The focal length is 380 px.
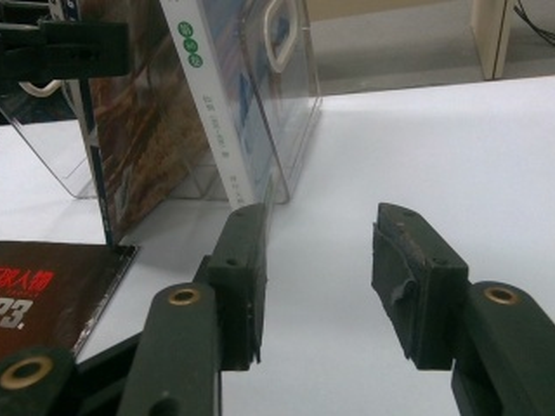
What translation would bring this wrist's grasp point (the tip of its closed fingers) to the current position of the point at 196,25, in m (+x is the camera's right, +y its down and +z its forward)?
(-0.047, -0.087, 0.054)

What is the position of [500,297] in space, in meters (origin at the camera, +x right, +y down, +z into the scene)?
(0.041, 0.017, 0.068)

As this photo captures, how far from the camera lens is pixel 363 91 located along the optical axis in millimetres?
1665

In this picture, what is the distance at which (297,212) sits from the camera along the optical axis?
0.977 feet

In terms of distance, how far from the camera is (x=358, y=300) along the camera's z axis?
23.2 centimetres

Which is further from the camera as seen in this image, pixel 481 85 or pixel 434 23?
pixel 434 23

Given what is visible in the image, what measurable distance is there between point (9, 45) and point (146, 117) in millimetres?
137

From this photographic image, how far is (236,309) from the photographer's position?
7.5cm

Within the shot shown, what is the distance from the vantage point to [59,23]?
0.158 m

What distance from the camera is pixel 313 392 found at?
0.661ft

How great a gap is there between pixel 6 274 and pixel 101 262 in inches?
3.64

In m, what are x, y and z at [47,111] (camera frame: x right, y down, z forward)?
(-0.210, -0.088, 0.349)

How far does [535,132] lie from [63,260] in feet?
1.318

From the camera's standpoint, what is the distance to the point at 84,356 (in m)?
0.252

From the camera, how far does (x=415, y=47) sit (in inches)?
72.10

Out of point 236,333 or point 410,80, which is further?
point 410,80

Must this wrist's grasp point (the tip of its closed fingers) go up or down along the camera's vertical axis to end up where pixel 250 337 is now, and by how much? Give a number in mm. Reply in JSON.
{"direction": "down", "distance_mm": 19}

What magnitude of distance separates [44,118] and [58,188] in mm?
89

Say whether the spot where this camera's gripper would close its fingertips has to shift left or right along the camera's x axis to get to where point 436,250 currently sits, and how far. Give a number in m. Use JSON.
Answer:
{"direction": "right", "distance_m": 0.020}

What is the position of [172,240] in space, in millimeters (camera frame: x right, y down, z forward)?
(-85, 26, 311)

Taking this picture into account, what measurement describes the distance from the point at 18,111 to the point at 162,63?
15.4 centimetres

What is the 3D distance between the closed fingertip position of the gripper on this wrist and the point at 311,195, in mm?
197

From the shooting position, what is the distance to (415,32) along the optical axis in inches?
76.77

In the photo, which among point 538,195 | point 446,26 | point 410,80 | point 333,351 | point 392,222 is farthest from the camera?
point 446,26

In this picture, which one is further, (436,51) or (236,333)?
(436,51)

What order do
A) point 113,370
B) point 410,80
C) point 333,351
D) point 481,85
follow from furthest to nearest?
point 410,80 → point 481,85 → point 333,351 → point 113,370

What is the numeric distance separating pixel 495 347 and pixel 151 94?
276mm
